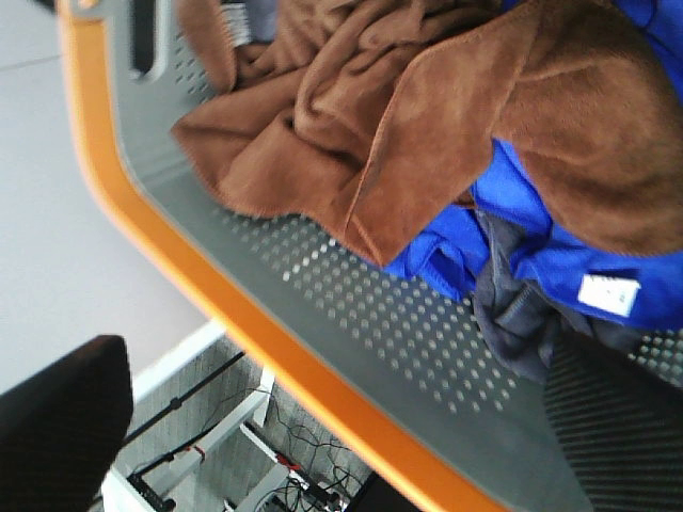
* **small white tag (x, y):** (608,293)
* **pixel of the grey cloth:** (511,310)
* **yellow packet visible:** no
* **camera depth of the basket @ (352,319):** 35cm
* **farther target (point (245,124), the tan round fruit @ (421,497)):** not in frame
